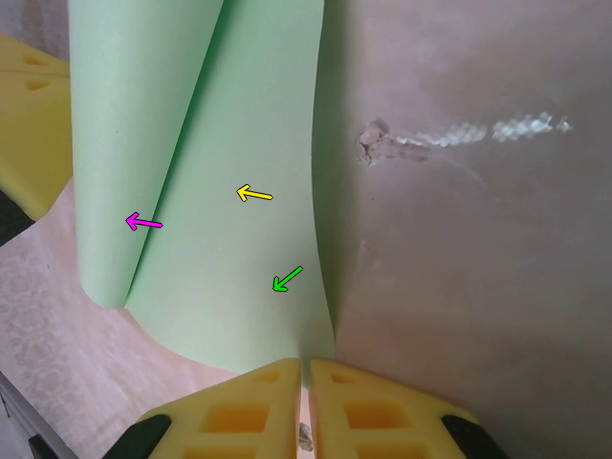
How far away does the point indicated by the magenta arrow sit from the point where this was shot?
around 10.2 centimetres

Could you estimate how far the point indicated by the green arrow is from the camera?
around 9.1 centimetres

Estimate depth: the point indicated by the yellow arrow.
around 8.9 centimetres

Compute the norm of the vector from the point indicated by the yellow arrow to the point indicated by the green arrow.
around 2.5 centimetres

